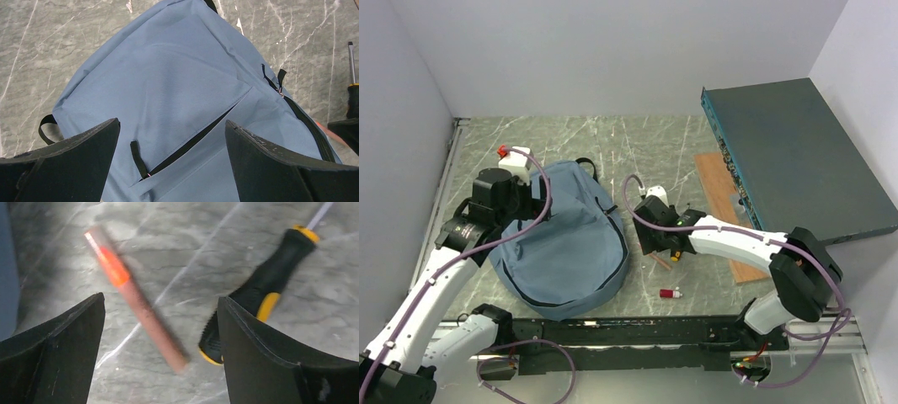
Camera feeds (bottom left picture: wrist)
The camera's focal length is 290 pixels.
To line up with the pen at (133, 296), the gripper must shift left.
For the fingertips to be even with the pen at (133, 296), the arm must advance 2.4 centimeters.
